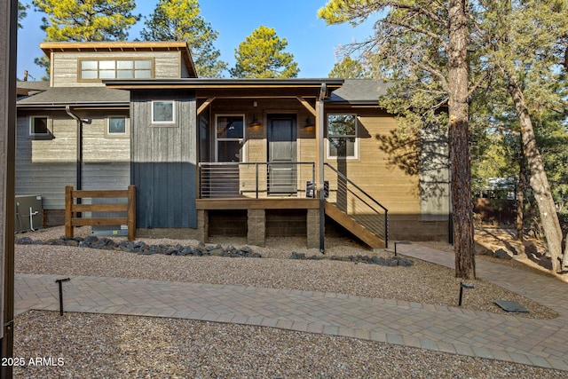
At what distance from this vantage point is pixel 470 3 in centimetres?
648

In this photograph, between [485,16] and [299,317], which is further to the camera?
[485,16]

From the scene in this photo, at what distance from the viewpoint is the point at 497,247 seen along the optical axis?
10773mm

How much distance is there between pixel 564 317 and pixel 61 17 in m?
25.9

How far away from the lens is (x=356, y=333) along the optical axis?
3.08 metres

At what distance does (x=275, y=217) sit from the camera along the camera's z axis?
9.28m

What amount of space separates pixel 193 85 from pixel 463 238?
6557 millimetres

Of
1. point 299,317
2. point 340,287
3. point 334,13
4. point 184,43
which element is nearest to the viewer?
point 299,317

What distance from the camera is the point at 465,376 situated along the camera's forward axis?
249 cm

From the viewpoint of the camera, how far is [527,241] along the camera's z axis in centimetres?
1174

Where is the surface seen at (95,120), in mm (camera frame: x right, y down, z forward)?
(-6009, -2206, 10133)

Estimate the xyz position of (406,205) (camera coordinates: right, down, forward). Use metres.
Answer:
(3.68, 0.48, 9.59)

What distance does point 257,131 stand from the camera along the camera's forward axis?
943 cm

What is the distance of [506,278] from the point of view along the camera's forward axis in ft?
19.0

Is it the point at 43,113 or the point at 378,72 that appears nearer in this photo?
the point at 378,72

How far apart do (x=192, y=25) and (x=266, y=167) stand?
18809mm

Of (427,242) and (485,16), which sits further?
(427,242)

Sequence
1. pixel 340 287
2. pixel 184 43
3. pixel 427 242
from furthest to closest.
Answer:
pixel 184 43 → pixel 427 242 → pixel 340 287

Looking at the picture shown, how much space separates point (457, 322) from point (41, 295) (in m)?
4.81

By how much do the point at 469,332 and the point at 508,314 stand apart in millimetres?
1044

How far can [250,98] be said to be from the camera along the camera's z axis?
311 inches

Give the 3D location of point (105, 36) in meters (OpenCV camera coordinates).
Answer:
(-12.14, -10.36, 21.59)

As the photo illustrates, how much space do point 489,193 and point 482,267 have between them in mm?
10876
